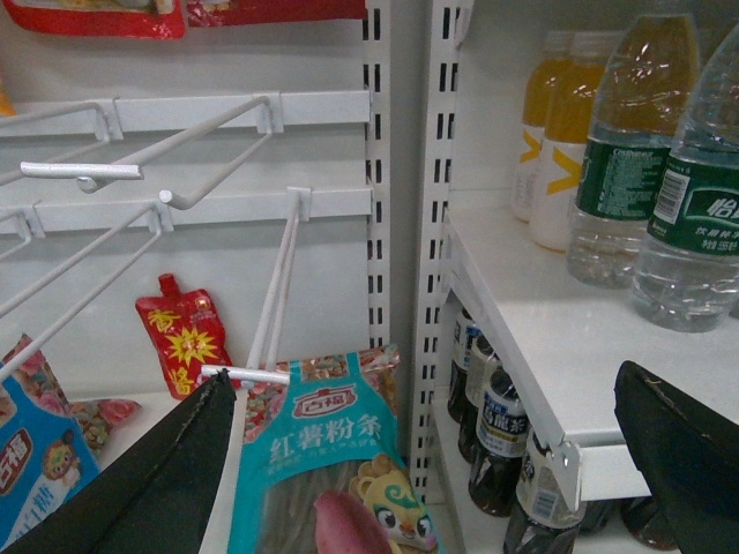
the teal snack bag near <47, 461> sideways distance from gripper - left by 27.1 cm
L/R of the teal noodle packet near <321, 432> w.r.t. gripper - left
vertical aim offset for the teal noodle packet near <321, 432>, gripper frame - down by 31.8 cm
fingers to the teal snack bag near <47, 461> forward along the tool axis - 16.7 cm
Aim at the teal snack bag near <47, 461> image vertical direction - down
